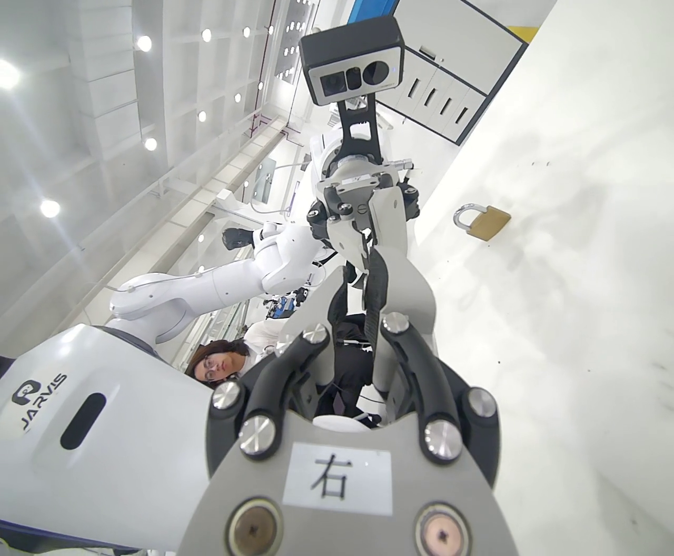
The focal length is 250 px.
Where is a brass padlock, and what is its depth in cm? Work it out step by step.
Position in the image: (485, 224)
Opposite edges: (473, 236), (486, 207)
Span in pixels = √((486 - 473)² + (236 - 207)²) = 32 px
Real span ≈ 4.0 cm
Depth = focal length × real span / span in pixels = 250 × 4.0 / 32 = 31.2 cm
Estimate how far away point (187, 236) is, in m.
4.410
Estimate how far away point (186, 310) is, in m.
0.521
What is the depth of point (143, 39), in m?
2.848
